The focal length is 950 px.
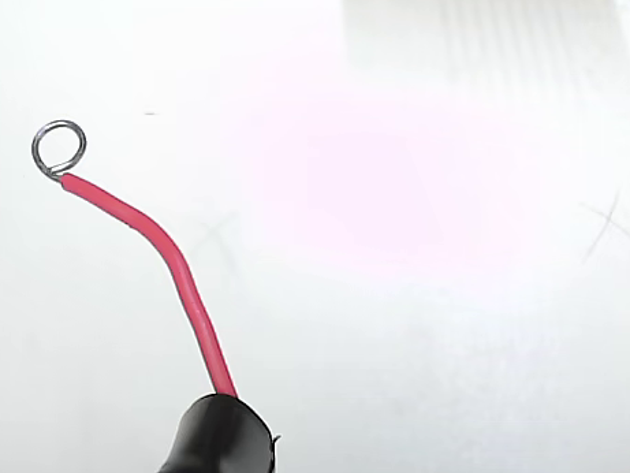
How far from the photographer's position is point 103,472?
232 millimetres

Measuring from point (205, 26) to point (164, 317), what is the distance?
0.319ft

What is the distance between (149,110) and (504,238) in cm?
11.1

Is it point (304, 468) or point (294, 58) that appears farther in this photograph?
point (294, 58)

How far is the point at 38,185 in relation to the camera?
0.269m

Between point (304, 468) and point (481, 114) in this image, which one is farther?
point (481, 114)

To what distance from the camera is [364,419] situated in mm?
237

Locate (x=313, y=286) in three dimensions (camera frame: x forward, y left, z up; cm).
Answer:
(25.3, 0.0, -1.3)

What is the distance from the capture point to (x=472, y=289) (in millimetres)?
252

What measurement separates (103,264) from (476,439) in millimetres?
112

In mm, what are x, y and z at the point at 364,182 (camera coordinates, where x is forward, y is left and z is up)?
(266, -14, 15)

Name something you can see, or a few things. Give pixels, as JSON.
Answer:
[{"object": "wire", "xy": [174, 253]}, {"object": "ring", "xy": [58, 146]}]

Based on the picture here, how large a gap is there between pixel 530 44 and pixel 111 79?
5.19 inches

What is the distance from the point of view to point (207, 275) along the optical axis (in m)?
0.255

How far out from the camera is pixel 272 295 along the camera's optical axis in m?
0.252

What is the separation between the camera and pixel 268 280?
254mm

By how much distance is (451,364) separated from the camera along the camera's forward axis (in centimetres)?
24.3
